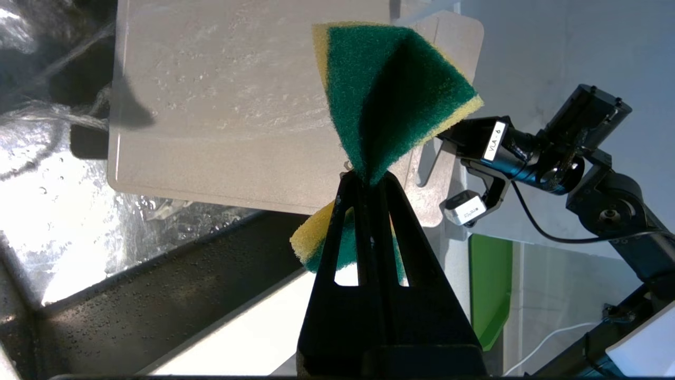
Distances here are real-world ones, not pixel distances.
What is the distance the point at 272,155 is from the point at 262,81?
8.1cm

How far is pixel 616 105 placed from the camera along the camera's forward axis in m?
0.346

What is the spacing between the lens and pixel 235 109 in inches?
14.31

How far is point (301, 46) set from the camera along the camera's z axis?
37.9 cm

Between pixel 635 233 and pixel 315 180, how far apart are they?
347 millimetres

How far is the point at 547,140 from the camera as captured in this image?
0.386m

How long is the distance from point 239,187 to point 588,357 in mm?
469

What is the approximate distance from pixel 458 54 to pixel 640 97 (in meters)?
0.315

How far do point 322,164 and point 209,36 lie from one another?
0.582 ft

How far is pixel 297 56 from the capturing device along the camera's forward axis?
378 millimetres

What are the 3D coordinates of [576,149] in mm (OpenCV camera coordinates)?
(257, -50, 368)

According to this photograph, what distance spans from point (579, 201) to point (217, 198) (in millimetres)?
401

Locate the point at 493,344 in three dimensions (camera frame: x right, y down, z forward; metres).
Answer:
(0.474, 0.456, 1.042)

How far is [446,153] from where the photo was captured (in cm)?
42.2

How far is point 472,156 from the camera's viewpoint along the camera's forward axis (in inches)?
15.20

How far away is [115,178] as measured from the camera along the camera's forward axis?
0.339m

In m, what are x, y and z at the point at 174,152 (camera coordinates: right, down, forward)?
(-0.168, -0.044, 0.351)

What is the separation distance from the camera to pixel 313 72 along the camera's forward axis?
0.385 meters
